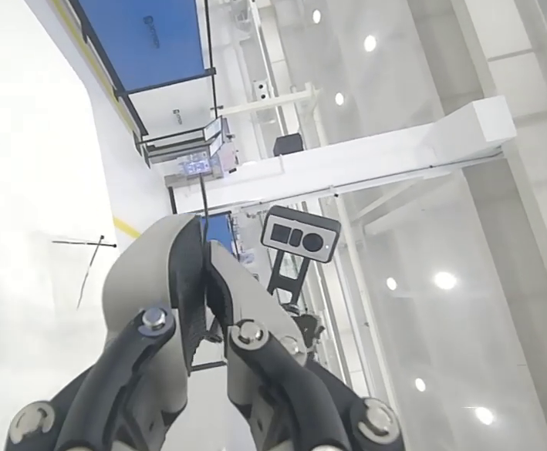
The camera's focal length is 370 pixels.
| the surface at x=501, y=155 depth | 141 in |
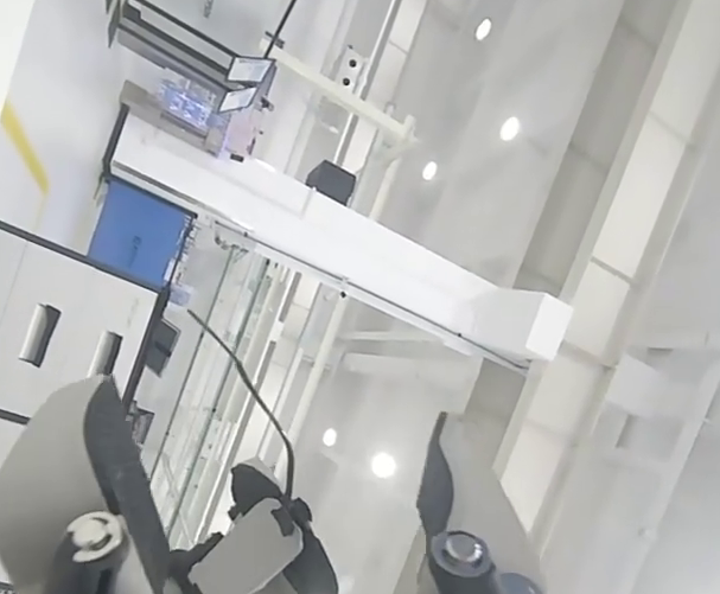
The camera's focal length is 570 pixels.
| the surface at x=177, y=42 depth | 152 in |
